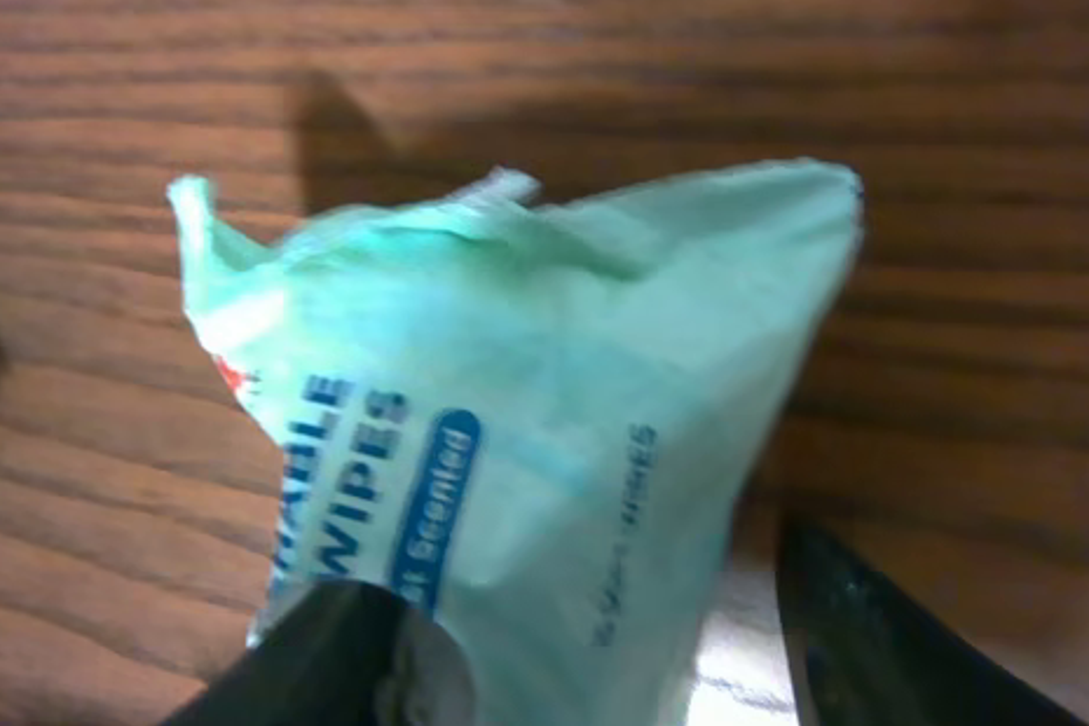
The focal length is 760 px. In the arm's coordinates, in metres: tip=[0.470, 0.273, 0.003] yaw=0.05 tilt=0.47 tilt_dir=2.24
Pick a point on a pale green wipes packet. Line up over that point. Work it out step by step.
Pale green wipes packet: at (535, 413)
Where the gripper would land: (574, 594)
Gap right in the image ≈ 0.001 m
Gap up in the image ≈ 0.027 m
Image right, in the arm's axes = (cos(yaw), sin(yaw)) = (cos(0.05), sin(0.05)) = (0.999, 0.050)
Image up, in the arm's axes = (-sin(yaw), cos(yaw)) = (-0.050, 0.999)
Move = gap right × image right + gap up × image up = 0.001 × (0.999, 0.050) + 0.027 × (-0.050, 0.999) = (0.000, 0.027) m
New position = tip + move = (0.470, 0.273) + (0.000, 0.027) = (0.470, 0.300) m
Distance to move = √(0.000² + 0.027²) = 0.027 m
Lined up before the move (within 0.02 m)? 0.027 ≥ 0.02, so no
